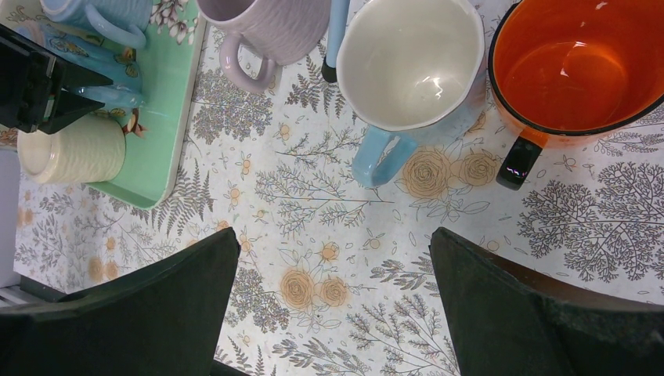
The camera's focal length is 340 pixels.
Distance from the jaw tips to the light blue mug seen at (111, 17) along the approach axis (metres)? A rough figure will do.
0.34 meters
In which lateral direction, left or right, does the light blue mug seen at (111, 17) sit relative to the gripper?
left
